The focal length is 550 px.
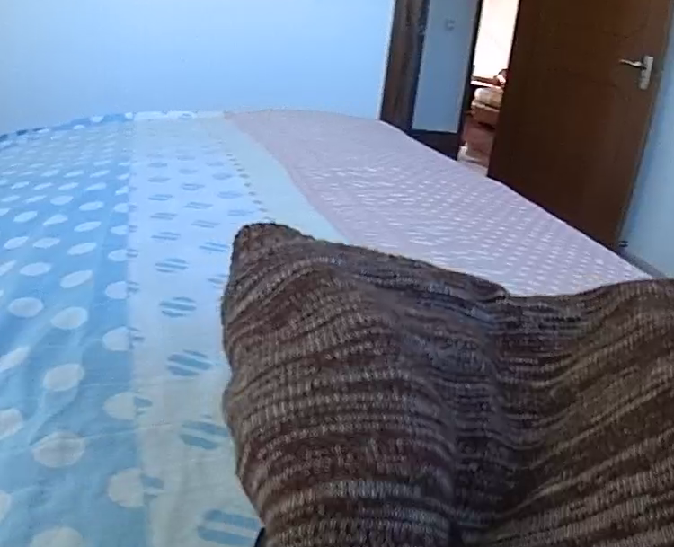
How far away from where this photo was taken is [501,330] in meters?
0.14

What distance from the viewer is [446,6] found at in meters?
3.92

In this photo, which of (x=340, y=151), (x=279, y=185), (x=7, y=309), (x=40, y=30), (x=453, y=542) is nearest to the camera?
(x=453, y=542)

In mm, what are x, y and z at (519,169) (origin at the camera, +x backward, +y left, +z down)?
(-2781, -948, -585)

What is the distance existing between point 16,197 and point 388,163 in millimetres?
594

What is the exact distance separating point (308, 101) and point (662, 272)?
5.498 feet

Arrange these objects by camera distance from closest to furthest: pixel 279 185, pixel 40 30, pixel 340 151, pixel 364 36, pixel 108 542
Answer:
pixel 108 542, pixel 279 185, pixel 340 151, pixel 40 30, pixel 364 36

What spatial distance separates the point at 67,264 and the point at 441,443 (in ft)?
1.58

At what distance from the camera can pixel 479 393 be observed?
0.401ft

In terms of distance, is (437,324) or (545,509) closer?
(545,509)

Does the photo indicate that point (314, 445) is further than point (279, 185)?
No

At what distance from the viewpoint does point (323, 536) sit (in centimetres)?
8.4

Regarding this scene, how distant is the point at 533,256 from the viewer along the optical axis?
611mm

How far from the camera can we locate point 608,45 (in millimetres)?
2114

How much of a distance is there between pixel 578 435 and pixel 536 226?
25.61 inches

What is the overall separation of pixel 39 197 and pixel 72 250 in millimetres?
238

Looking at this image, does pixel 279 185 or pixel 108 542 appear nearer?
pixel 108 542

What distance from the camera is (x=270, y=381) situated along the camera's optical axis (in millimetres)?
113

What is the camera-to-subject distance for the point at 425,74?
161.46 inches

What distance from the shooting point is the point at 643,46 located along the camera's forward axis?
194.4 centimetres

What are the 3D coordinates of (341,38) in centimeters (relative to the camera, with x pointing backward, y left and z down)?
(-223.4, -0.9, -103.1)

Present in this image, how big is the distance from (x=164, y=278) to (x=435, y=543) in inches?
16.40

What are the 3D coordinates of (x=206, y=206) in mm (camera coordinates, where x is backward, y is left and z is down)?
(-651, 156, -85)
